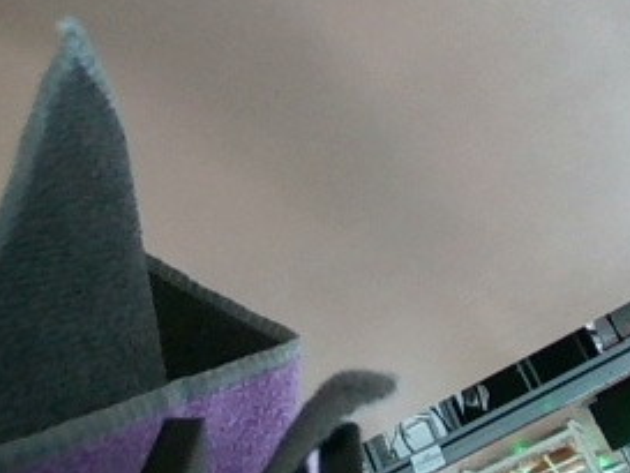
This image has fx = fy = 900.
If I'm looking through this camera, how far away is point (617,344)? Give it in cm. 190.9 centimeters
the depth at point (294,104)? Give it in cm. 60.0 centimeters
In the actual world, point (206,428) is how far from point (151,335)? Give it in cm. 3.4 centimeters
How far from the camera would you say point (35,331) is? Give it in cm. 17.0 centimeters
